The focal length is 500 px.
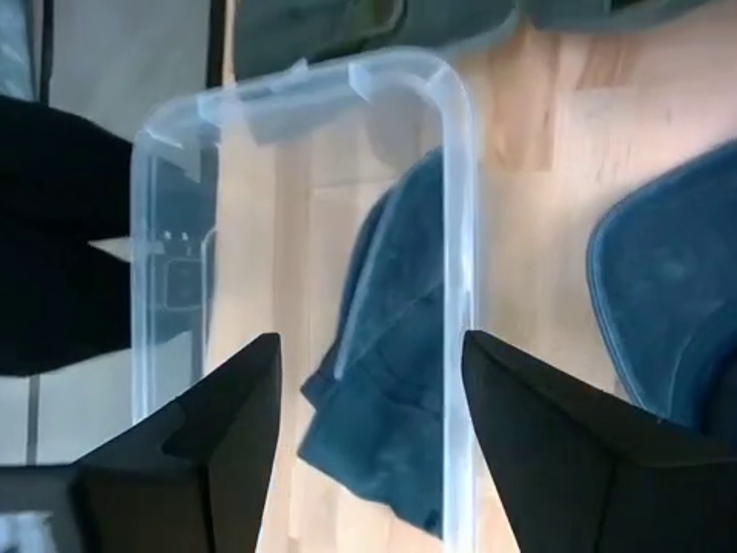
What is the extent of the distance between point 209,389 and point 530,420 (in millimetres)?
50

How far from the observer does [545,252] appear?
1.052 ft

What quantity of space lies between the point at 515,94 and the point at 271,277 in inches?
8.96

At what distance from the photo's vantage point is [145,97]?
146.4 cm

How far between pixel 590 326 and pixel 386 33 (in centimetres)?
22.8

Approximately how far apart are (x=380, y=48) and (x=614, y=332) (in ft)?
0.761

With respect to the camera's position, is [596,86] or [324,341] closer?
[596,86]

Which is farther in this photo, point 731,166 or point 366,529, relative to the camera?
point 366,529

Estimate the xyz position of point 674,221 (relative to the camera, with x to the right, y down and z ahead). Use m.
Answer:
(0.167, -0.030, 0.284)

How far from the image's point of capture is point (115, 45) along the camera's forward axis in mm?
1507

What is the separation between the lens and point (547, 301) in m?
0.320

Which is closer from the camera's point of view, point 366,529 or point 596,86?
point 596,86

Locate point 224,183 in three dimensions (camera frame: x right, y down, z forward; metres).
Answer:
(-0.127, -0.082, 0.432)

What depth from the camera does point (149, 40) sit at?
4.736ft

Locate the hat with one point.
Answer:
(381, 369)

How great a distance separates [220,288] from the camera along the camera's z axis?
438mm

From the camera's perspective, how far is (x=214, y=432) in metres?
0.064

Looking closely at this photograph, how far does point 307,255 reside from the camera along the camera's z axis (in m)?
0.398
